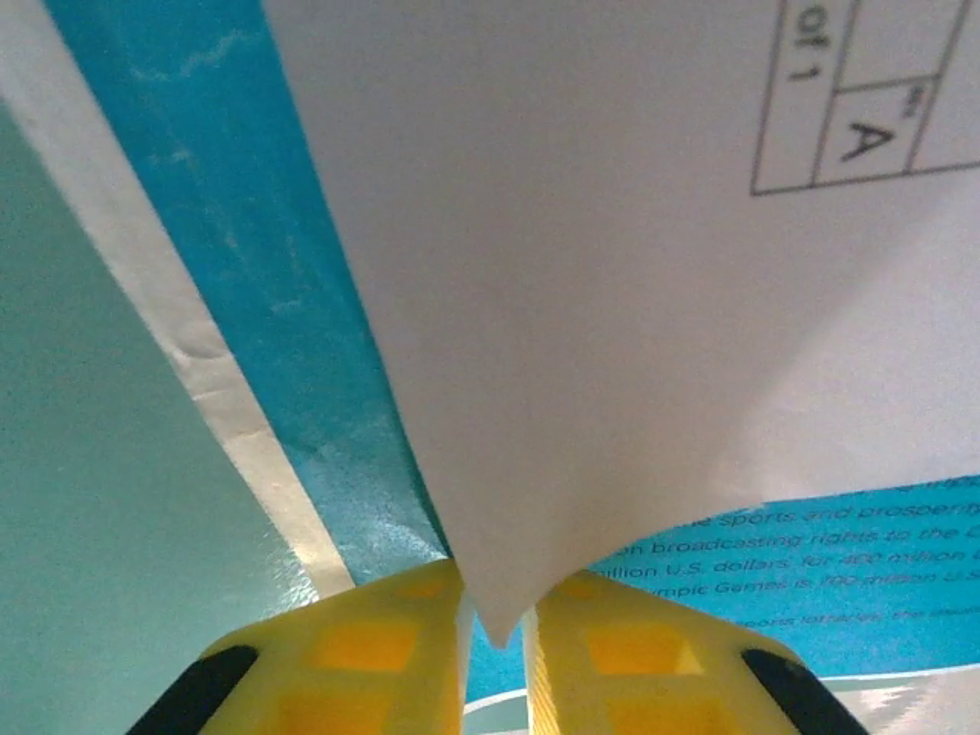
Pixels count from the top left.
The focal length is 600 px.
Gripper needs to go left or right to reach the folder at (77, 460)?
Left
